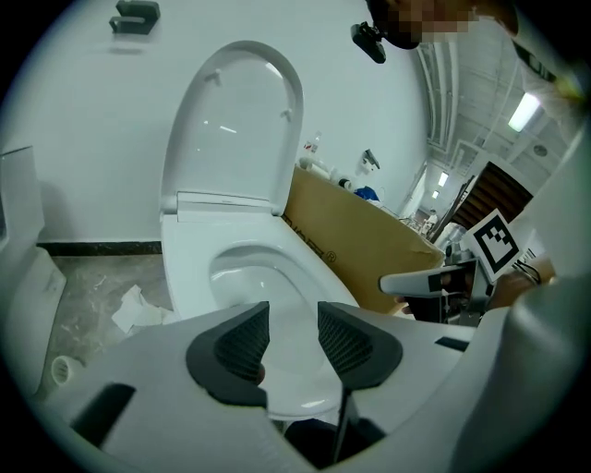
Quick one: depth of the point at x=295, y=203 in inches? 20.2 inches
Quick one: depth of the point at x=312, y=114 in inches? 24.9 inches
Quick one: depth of the point at x=306, y=113 in inches? 24.2 inches
Quick one: depth of the point at x=309, y=177 in inches? 18.5 inches
Quick one: depth of the point at x=323, y=123 in inches? 27.7 inches
